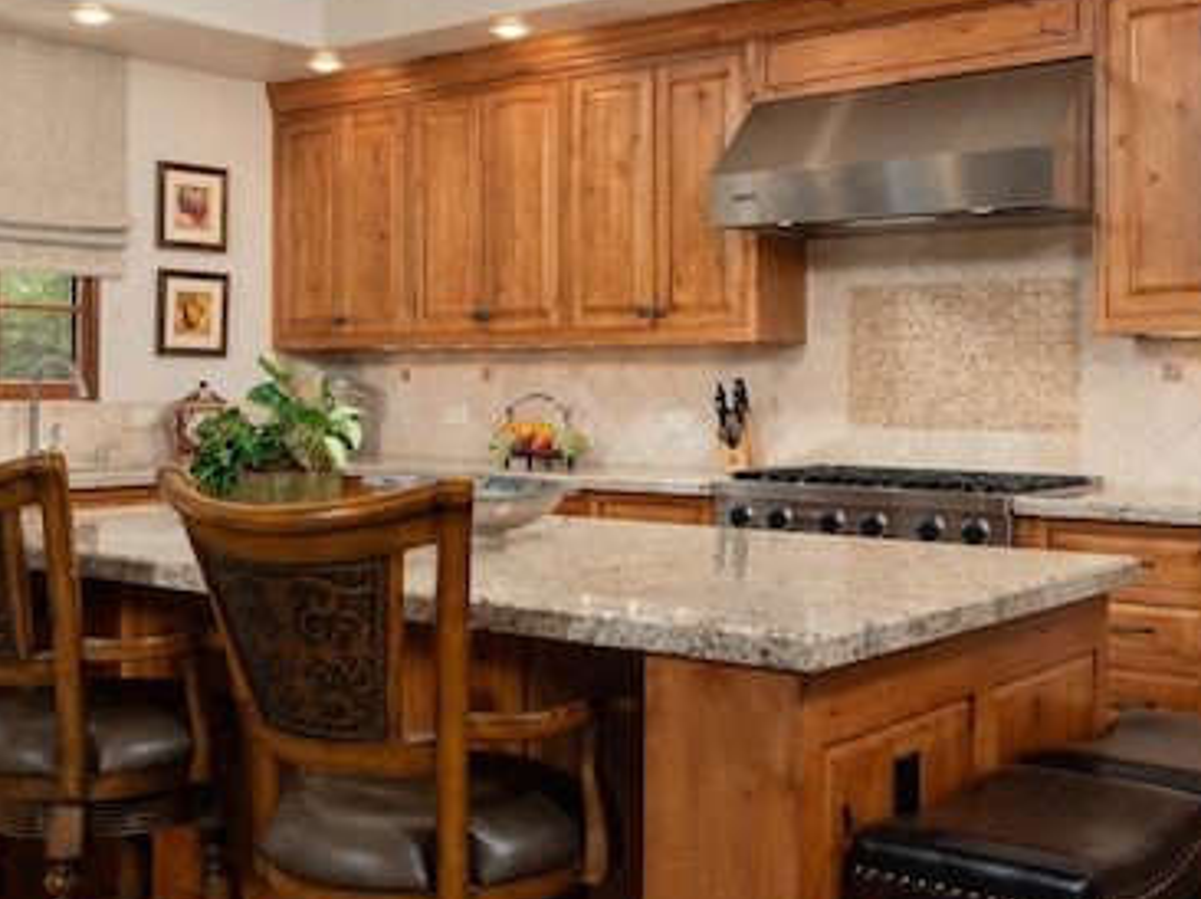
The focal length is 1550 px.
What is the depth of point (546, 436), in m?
5.977
